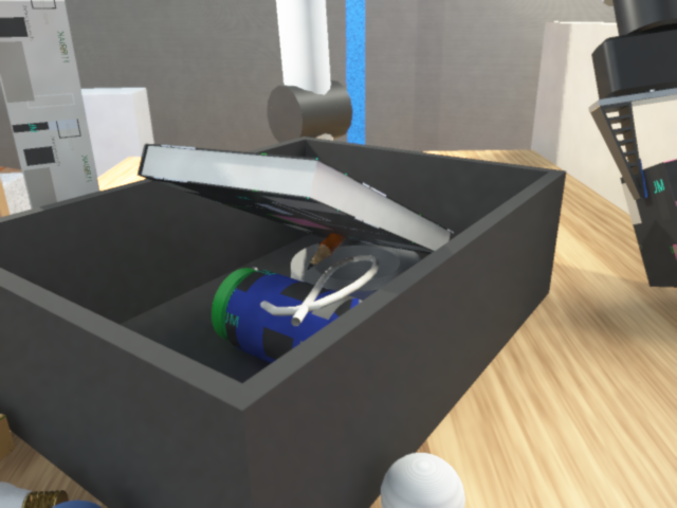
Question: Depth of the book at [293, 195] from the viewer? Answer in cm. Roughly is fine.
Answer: 31 cm or so.

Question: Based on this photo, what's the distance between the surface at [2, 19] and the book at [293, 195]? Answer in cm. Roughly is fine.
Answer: It comes to 27 cm.

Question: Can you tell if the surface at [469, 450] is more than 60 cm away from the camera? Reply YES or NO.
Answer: NO

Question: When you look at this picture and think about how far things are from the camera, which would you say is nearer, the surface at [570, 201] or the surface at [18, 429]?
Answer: The surface at [18, 429] is the nearer one.

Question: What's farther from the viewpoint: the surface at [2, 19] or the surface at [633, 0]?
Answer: Farther: the surface at [633, 0]

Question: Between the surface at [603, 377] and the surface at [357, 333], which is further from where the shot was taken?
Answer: The surface at [603, 377] is further away.

